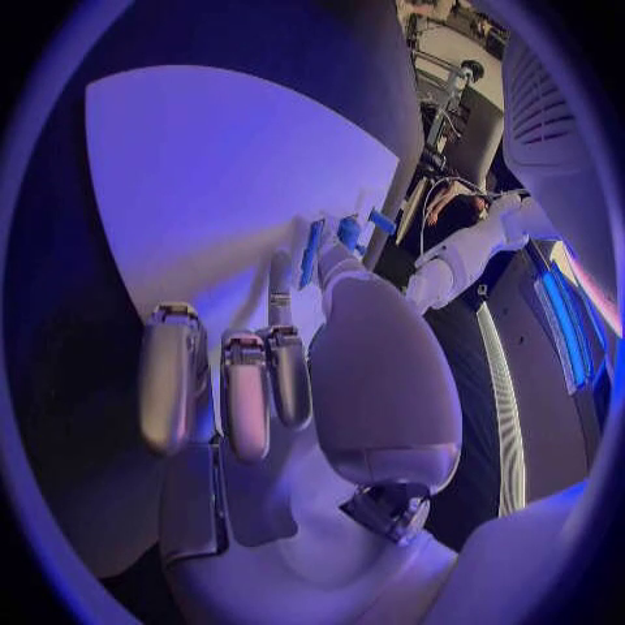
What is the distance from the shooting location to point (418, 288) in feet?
1.09

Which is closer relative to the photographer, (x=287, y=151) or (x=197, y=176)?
(x=197, y=176)

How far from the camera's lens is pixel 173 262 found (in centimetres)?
6.5

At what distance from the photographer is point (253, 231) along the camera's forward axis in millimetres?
97

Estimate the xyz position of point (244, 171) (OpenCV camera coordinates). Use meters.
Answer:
(-0.031, -0.056, 0.072)

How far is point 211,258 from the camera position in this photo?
83 mm

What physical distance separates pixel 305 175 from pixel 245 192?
0.158ft

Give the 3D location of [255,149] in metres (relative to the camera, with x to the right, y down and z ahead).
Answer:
(-0.026, -0.065, 0.070)

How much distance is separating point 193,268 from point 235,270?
0.03 m

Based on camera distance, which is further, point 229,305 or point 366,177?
point 366,177

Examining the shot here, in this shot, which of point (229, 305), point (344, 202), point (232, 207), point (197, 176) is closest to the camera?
point (197, 176)

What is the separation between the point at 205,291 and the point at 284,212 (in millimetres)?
64

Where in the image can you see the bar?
[313,251]

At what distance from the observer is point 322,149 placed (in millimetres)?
105

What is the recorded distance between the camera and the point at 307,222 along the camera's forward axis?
0.14 meters

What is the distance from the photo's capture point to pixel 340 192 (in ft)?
0.50

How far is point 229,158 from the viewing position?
0.06m

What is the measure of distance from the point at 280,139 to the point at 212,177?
42 mm
